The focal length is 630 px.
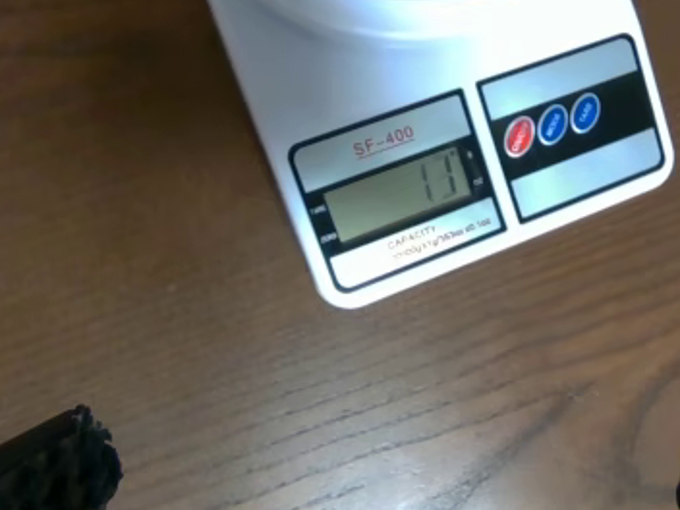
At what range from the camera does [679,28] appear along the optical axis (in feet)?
0.836

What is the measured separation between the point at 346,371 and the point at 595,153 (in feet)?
0.416

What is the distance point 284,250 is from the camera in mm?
237

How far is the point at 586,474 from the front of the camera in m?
0.248

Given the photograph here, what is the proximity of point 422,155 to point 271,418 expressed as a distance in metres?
0.111

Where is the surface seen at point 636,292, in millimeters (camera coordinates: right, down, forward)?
(124, 16, 251)

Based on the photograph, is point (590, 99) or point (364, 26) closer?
point (364, 26)

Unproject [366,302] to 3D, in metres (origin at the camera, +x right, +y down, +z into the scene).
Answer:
(0.011, 0.018, 0.242)

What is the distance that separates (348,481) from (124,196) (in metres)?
0.133

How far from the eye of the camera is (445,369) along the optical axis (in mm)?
243

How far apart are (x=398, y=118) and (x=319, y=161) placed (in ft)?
0.105

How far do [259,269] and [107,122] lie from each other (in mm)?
75

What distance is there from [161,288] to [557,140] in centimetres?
15.6

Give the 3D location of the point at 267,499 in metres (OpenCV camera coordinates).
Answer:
(-0.026, 0.090, 0.237)

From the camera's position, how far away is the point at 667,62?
0.833ft

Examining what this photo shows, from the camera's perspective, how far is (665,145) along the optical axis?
9.27 inches

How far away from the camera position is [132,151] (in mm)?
233

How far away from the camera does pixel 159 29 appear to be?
0.234m

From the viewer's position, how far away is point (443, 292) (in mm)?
243

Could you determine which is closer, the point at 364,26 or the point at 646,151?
the point at 364,26

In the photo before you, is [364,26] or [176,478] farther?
[176,478]
